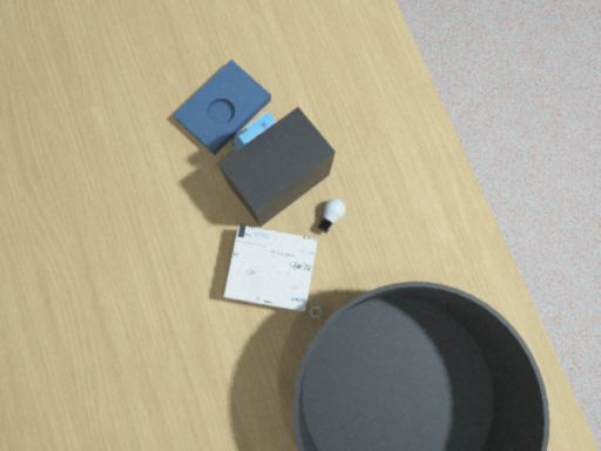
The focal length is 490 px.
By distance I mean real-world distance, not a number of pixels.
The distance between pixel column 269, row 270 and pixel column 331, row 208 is 10.3 cm.
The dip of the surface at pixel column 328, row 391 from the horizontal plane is 0°.
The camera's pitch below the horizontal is 79°.
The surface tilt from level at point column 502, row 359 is 86°.
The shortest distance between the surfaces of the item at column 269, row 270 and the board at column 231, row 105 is 10.0 cm.
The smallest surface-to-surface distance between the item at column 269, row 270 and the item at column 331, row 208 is 1.5 cm.
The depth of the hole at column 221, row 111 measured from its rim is 0.8 cm.
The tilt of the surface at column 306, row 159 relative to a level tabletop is 0°.
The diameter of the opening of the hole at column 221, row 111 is 3.4 cm.
